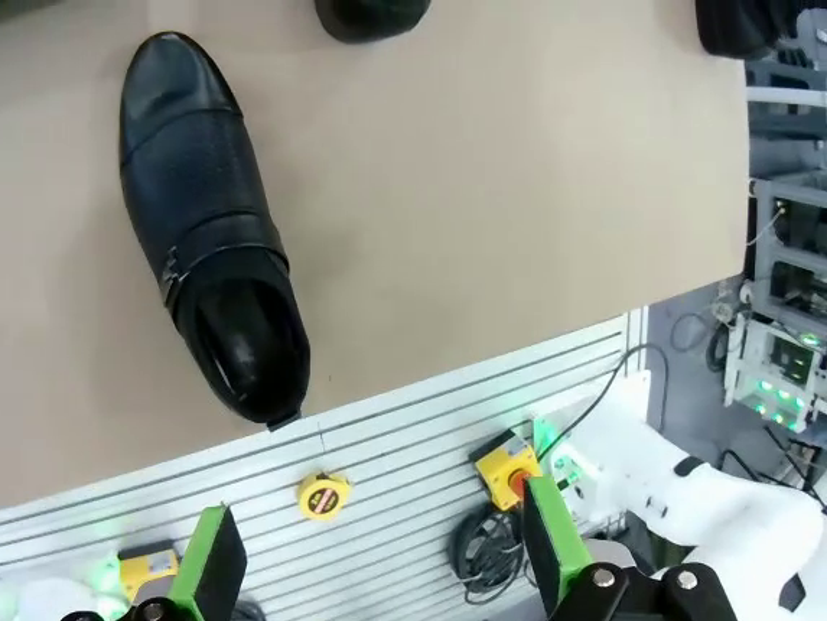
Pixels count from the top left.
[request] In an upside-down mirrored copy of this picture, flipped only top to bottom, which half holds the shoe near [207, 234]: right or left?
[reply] Left
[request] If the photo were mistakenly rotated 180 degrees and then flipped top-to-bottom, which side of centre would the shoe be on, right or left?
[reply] Right
